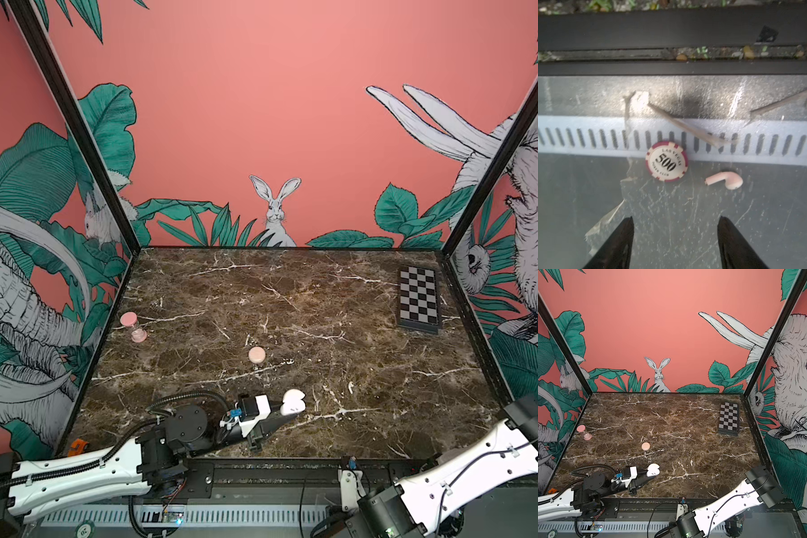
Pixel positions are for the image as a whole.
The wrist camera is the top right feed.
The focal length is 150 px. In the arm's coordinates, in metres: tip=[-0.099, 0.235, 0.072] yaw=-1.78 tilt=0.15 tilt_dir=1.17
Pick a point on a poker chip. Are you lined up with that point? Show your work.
Poker chip: at (666, 161)
Going straight down, the gripper lands at: (681, 170)
Gap right in the image ≈ -0.015 m
Gap up in the image ≈ 0.007 m
Image right, in the arm's axes = (cos(yaw), sin(yaw)) = (cos(-1.78), sin(-1.78)) = (-0.208, -0.978)
Image up, in the arm's axes = (-sin(yaw), cos(yaw)) = (0.978, -0.208)
Move = gap right × image right + gap up × image up = -0.015 × (-0.208, -0.978) + 0.007 × (0.978, -0.208) = (0.010, 0.013) m
Goal = tip + move = (-0.099, 0.235) + (0.010, 0.013) = (-0.089, 0.248) m
Length of the move = √(0.010² + 0.013²) = 0.016 m
Lined up (within 0.02 m)? 0.016 < 0.02, so yes
